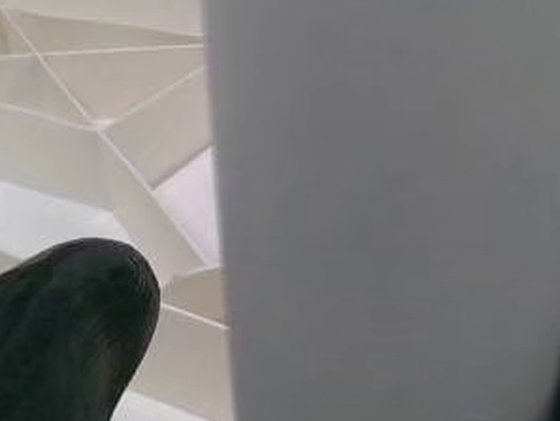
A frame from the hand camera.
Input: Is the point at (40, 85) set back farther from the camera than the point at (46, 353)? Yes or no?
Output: yes
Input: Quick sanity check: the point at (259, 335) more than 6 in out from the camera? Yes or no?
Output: no
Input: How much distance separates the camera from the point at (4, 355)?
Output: 2.6 in
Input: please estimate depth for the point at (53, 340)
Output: 2.8 in
